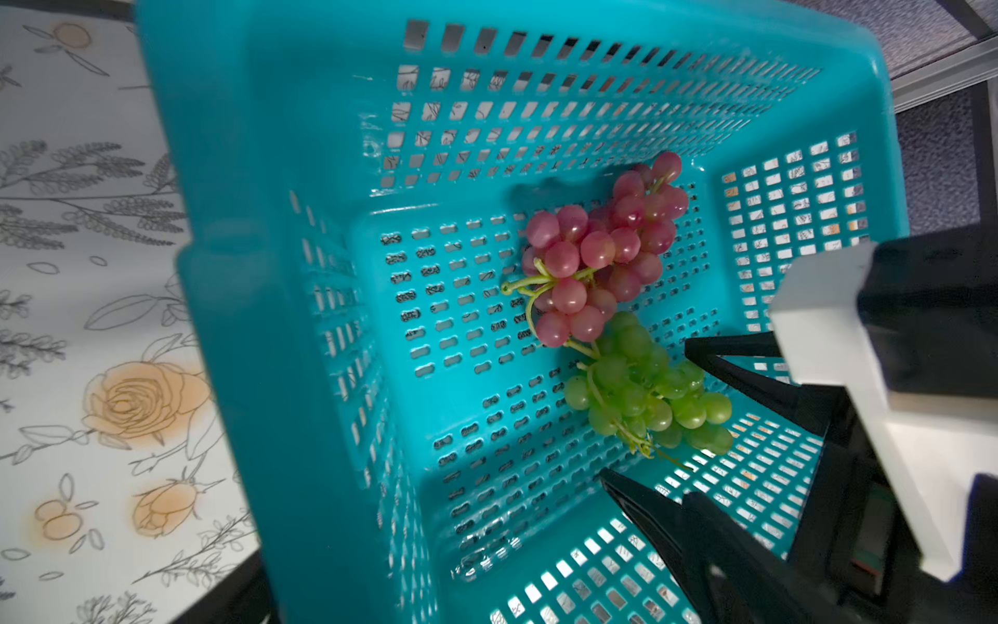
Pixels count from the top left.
Is the arm lined up on the teal basket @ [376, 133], give or take 0.04 metres? (yes/no)
no
With 0.1 metres more along my pointing direction, would I still be short of the teal basket? (yes/no)
no
